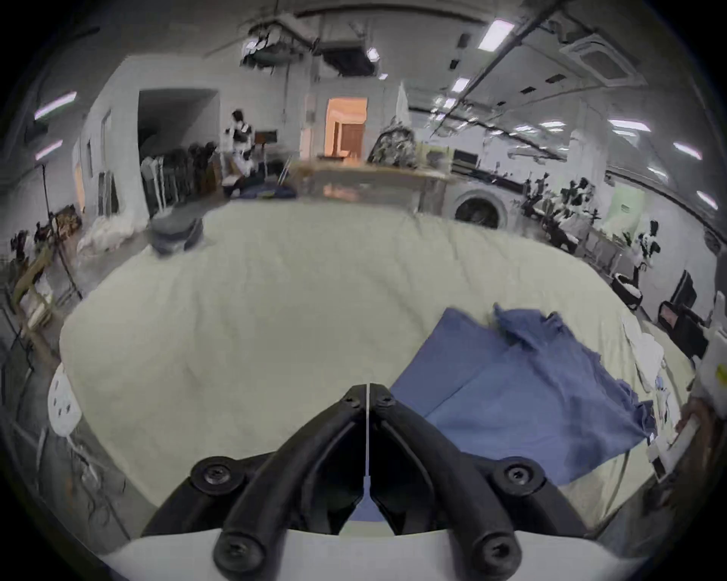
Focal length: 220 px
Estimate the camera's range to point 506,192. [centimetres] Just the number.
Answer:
118.4
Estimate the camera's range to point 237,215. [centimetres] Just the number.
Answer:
64.3
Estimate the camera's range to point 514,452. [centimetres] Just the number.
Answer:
18.0
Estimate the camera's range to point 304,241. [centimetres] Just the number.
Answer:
52.9
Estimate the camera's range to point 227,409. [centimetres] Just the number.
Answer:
19.6
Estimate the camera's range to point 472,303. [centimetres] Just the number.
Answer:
41.2
